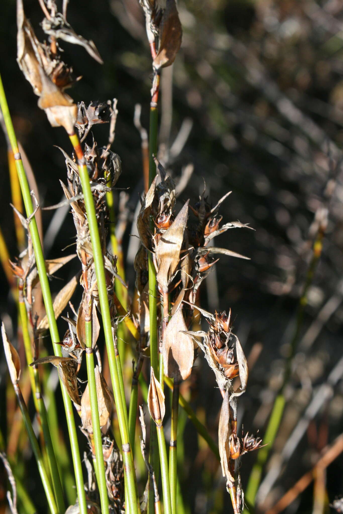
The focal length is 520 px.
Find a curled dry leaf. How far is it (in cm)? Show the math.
Location: (225, 437)
Edges: (226, 390), (226, 479)
Span in the image = 479 - 390 = 89 px
Real span ~ 2.9 cm
Distance from the camera = focal length * real span / span in the image = 520 * 2.9 / 89 = 16.9 cm
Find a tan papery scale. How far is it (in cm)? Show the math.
Location: (171, 249)
Edges: (162, 289), (187, 200)
Span in the image = sqrt((187 - 162)**2 + (289 - 200)**2) = 92 px
Real span ~ 2.9 cm
Distance from the camera = focal length * real span / span in the image = 520 * 2.9 / 92 = 16.4 cm
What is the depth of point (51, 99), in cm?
14.1
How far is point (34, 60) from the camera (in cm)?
14.1
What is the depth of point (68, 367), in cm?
17.6
